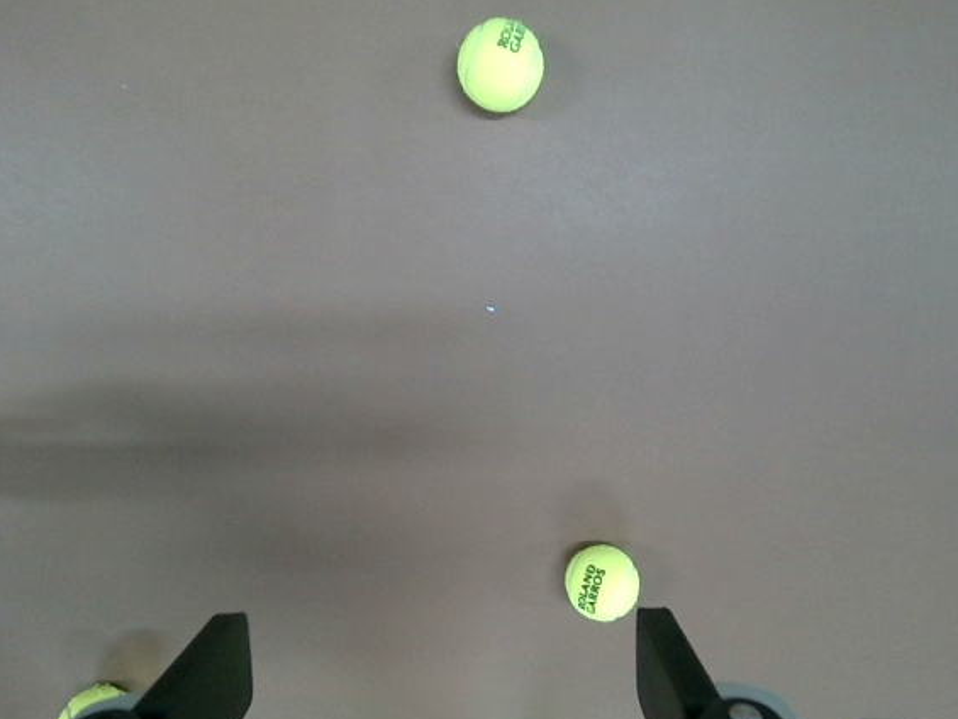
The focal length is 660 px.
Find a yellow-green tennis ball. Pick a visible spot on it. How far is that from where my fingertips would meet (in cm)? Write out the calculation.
Where the fingertips would meet: pixel (443, 619), depth ~ 16.4 cm
Yellow-green tennis ball: pixel (501, 60), depth ~ 49.8 cm
Forward = object depth - fingertip depth = 49.8 - 16.4 = 33.4 cm
Right of the fingertips ~ 2.1 cm
Down from the fingertips ~ -30.4 cm
Total distance = sqrt(forward**2 + right**2 + down**2) = sqrt(33.4**2 + 2.1**2 + (-30.4)**2) = 45.2 cm
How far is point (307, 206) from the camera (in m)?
0.578
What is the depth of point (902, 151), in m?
0.568
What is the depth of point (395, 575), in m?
0.653
